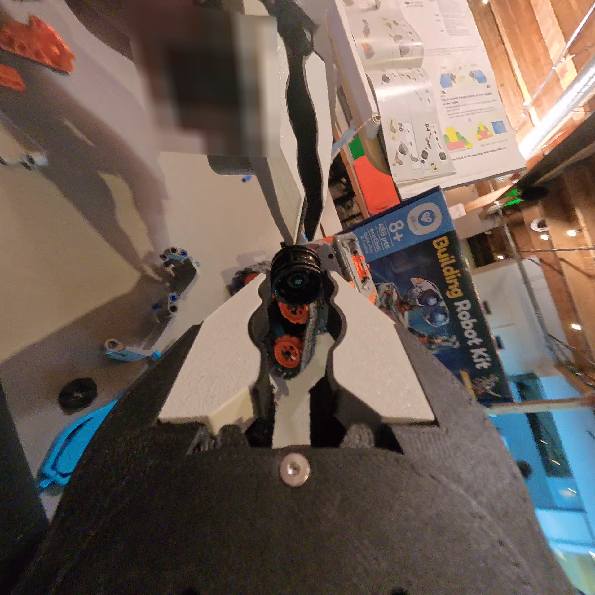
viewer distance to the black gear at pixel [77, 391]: 13.6 cm
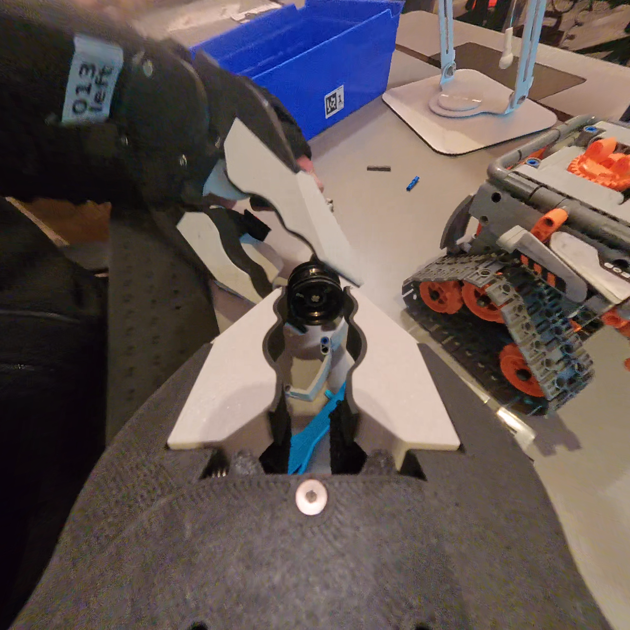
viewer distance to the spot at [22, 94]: 10.0 cm
